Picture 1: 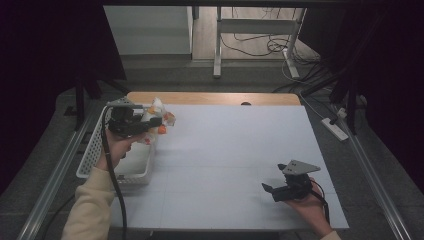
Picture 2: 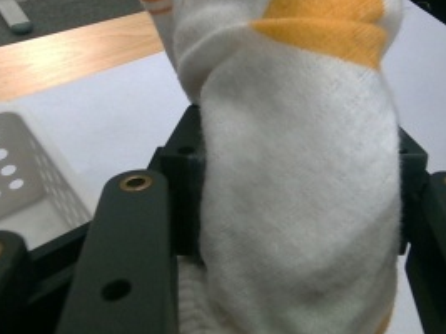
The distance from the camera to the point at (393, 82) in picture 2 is 43.1 centimetres.
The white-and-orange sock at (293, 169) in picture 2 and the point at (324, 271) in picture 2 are 2.1 centimetres apart.
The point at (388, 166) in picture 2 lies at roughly 7.0 centimetres from the camera.
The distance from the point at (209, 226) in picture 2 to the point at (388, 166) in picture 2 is 3.9 centimetres.
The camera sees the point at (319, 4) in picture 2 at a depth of 6.8 centimetres.
